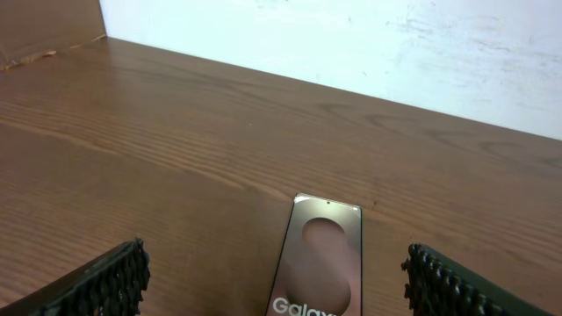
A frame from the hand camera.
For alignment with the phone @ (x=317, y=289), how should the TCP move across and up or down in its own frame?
Right: 1.2 in, then down: 5.5 in.
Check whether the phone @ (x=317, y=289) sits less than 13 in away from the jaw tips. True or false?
True.
